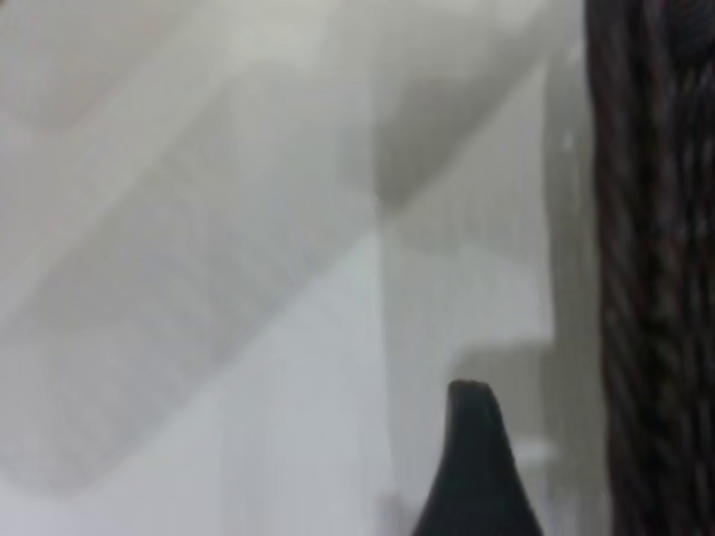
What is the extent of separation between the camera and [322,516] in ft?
0.756

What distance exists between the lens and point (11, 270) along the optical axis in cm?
27.2

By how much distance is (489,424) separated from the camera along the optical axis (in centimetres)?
11.1

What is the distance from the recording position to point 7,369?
0.884 ft

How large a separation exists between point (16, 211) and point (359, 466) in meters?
0.169

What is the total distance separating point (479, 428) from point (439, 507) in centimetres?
2.3

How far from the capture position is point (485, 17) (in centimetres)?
23.4

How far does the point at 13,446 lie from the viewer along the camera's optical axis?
0.266 metres

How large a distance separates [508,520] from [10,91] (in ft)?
0.894

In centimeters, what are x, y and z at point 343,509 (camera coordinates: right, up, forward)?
(-0.7, -7.8, 22.9)

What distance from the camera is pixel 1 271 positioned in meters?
0.272

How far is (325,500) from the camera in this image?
23.1 centimetres

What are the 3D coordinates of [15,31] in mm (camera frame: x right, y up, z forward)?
(-143, 100, 282)

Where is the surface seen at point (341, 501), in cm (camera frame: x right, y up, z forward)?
(-0.8, -7.6, 23.0)

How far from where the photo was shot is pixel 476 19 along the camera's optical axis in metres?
0.235
